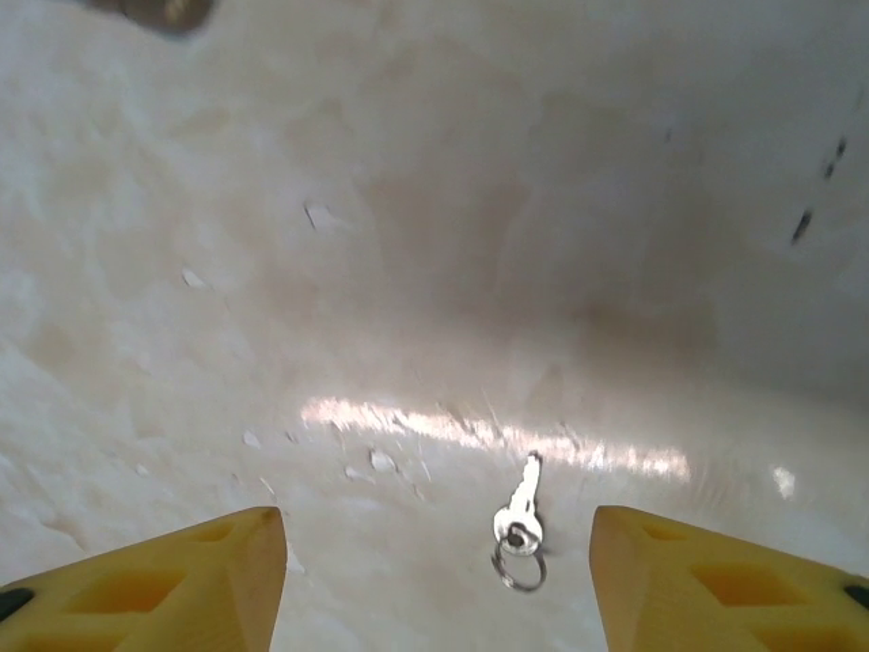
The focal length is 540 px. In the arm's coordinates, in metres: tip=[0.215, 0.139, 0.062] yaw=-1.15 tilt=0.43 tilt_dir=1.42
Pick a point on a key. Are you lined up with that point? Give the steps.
Key: at (519, 514)
Where the gripper would land: (509, 422)
Gap right in the picture: about 0.003 m
Gap up in the picture: about -0.027 m
Picture right, in the arm's axes = (cos(yaw), sin(yaw)) = (cos(-1.15), sin(-1.15)) = (0.408, -0.913)
Picture up, in the arm's axes = (-sin(yaw), cos(yaw)) = (0.913, 0.408)
Move = gap right * picture right + gap up * picture up = 0.003 * (0.408, -0.913) + (-0.027) * (0.913, 0.408) = (-0.023, -0.014) m
New position = tip + move = (0.215, 0.139) + (-0.023, -0.014) = (0.192, 0.125) m
Length of the move = sqrt((-0.023)^2 + (-0.014)^2) = 0.027 m
Lined up (within 0.02 m)? 0.027 >= 0.02, so no
